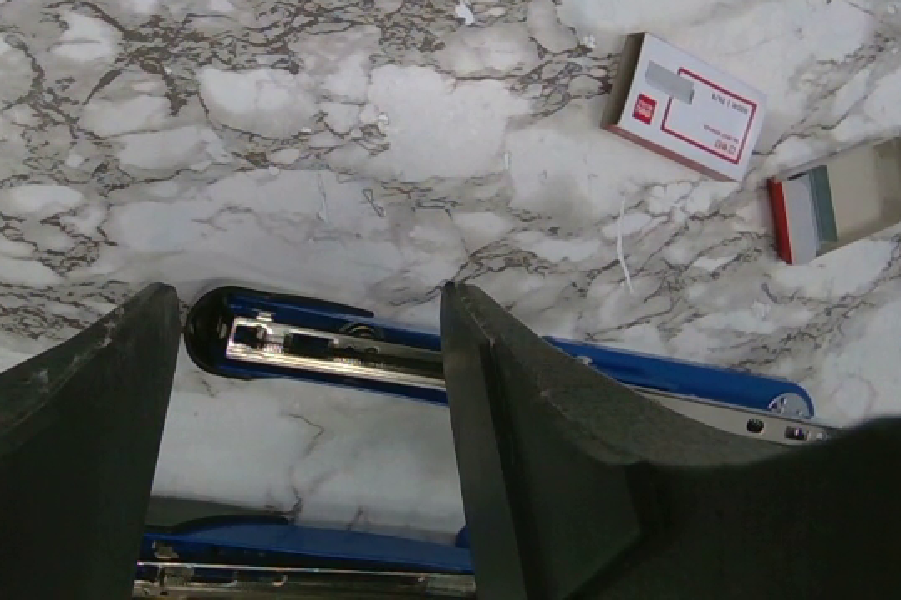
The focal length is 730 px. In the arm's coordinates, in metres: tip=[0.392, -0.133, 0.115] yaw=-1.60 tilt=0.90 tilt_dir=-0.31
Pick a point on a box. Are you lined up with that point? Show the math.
Box: pixel (682, 107)
Going straight down, the gripper lands at: (224, 257)
Offset right in the picture ≈ 0.180 m
Offset up in the picture ≈ 0.055 m
Picture right, in the arm's axes = (cos(yaw), sin(yaw)) = (cos(-1.60), sin(-1.60)) = (-0.029, -1.000)
Picture up, in the arm's axes = (-sin(yaw), cos(yaw)) = (1.000, -0.029)
Move = offset right · picture right + offset up · picture up = 0.180 · (-0.029, -1.000) + 0.055 · (1.000, -0.029) = (0.050, -0.182) m
Target = tip + move = (0.392, -0.133) + (0.050, -0.182) = (0.442, -0.315) m
Length of the move = √(0.050² + (-0.182)²) = 0.189 m
Lined up (within 0.02 m)? 0.189 ≥ 0.02, so no
